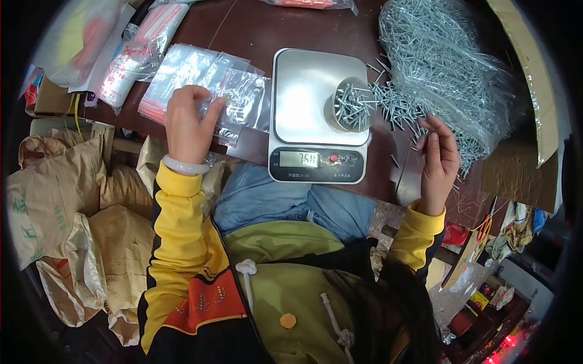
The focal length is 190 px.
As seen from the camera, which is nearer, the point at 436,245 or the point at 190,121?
the point at 190,121

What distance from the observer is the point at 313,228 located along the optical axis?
330 millimetres

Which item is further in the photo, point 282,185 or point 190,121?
point 282,185

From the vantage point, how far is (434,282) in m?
1.211

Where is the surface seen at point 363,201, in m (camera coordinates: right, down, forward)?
(0.143, 0.041, 0.353)

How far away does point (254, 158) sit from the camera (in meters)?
0.290

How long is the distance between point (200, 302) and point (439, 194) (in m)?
0.328

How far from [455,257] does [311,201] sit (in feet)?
2.377

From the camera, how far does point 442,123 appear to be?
0.180 meters

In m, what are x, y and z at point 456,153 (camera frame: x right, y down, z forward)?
(0.224, -0.037, 0.177)

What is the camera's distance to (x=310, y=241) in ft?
0.975

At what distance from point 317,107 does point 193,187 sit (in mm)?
198

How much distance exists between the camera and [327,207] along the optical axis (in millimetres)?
373

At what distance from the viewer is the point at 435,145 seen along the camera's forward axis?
196 millimetres

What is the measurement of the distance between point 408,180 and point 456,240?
2.378 ft

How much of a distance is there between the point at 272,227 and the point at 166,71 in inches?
13.32

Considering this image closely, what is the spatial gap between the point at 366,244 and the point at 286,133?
293 mm

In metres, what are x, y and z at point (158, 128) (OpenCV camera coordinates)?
(-0.236, -0.094, 0.261)

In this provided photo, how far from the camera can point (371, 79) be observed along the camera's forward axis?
0.271 metres

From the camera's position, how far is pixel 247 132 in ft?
0.900
